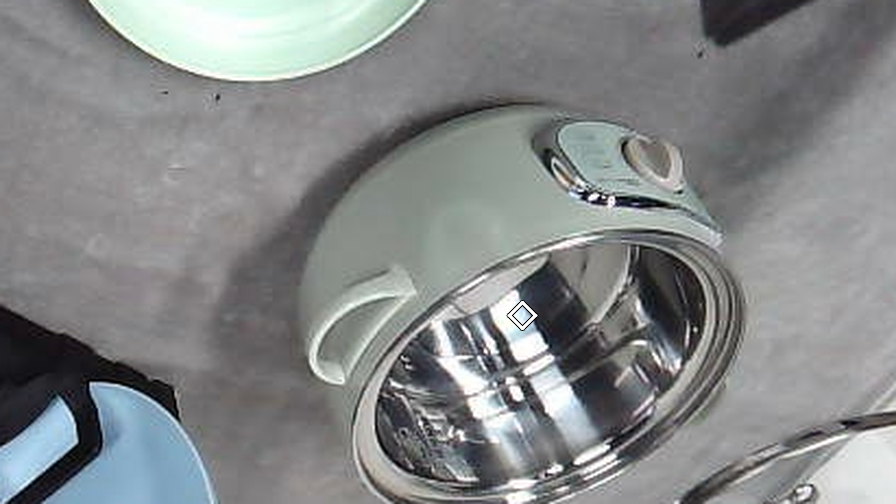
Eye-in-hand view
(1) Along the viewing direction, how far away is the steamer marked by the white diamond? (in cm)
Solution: 65.5 centimetres.
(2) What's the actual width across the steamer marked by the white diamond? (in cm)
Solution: 21.9 centimetres wide.
